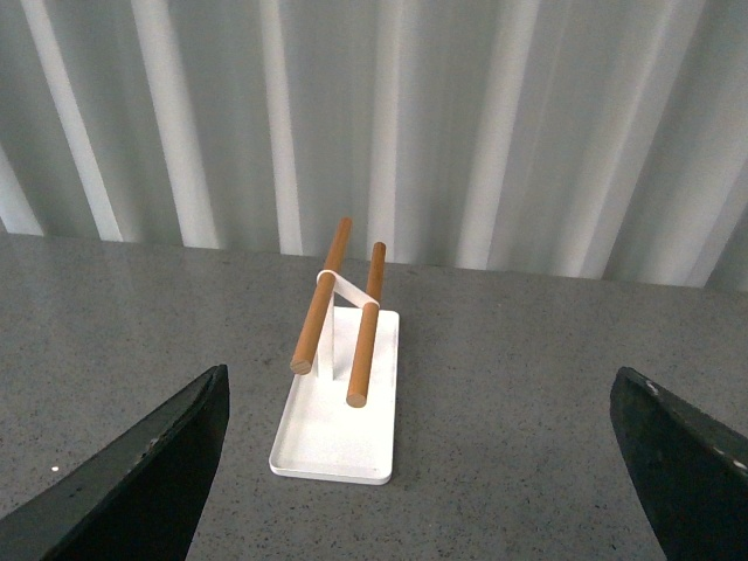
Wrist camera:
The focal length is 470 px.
Question: Find: distance between gripper tips and the white tray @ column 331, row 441. Answer in cm. Number only.
Answer: 34.7

